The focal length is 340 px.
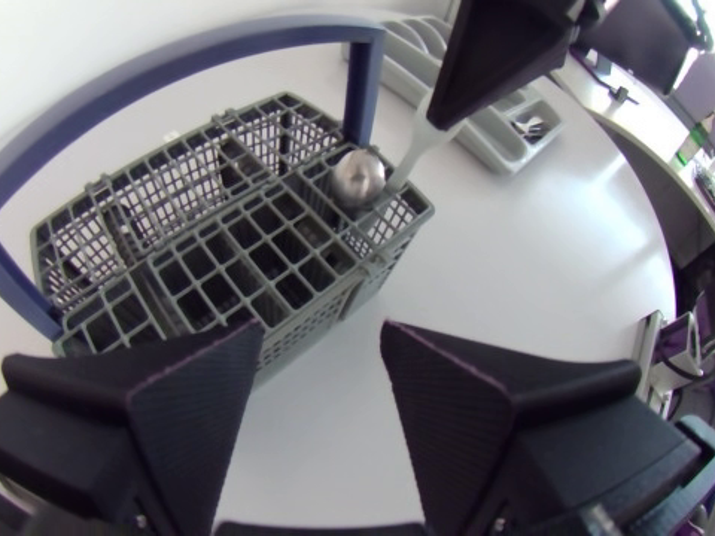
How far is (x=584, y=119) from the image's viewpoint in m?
0.611

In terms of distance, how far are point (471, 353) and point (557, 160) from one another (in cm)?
55.5

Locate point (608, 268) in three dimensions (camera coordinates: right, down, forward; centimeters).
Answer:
(36.2, 0.9, 38.7)

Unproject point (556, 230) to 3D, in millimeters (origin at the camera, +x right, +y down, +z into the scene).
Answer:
(267, -45, 393)

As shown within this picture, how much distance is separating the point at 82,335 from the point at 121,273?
3.9 cm

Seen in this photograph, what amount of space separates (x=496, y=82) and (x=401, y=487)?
0.270m

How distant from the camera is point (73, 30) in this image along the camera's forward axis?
284mm

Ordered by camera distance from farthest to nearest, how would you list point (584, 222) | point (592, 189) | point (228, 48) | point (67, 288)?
1. point (592, 189)
2. point (584, 222)
3. point (67, 288)
4. point (228, 48)

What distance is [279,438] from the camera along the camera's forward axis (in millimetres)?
227

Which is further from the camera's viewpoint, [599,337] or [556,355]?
[599,337]

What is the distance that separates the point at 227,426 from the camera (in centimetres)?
7.6

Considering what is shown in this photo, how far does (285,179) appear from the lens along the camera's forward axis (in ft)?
0.619

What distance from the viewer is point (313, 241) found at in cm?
17.7

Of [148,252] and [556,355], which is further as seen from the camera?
[556,355]

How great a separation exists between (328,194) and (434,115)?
84mm

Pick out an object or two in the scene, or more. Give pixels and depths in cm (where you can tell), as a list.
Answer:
- blue-grey handle arch [158, 78]: 8.0 cm
- thin silver utensil [413, 148]

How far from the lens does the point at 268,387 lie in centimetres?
24.4

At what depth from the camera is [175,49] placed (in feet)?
0.267
